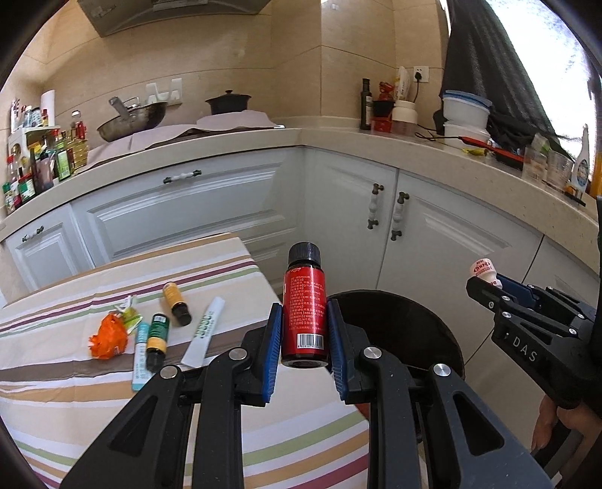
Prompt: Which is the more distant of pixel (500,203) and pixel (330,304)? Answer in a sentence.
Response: Pixel (500,203) lies farther out.

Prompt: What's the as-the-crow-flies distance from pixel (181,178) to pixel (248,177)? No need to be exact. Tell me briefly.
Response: 0.22 m

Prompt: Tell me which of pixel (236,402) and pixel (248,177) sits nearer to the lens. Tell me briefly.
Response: Closer: pixel (236,402)

